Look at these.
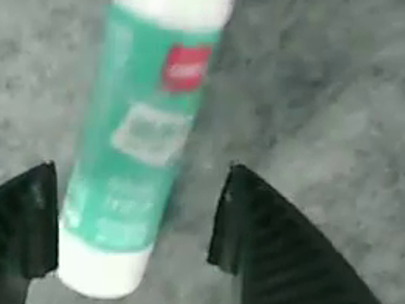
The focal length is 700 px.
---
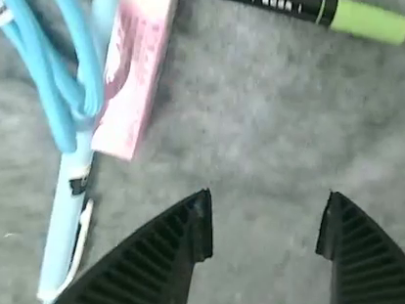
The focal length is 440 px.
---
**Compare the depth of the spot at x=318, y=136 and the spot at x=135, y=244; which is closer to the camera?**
spot at x=135, y=244

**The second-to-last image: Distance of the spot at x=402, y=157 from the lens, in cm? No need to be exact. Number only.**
17

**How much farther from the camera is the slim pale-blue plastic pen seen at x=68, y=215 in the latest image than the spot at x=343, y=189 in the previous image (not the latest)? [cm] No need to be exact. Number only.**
3

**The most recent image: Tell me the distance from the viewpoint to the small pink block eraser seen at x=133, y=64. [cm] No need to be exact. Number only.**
16

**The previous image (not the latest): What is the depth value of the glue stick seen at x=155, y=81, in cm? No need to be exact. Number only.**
12

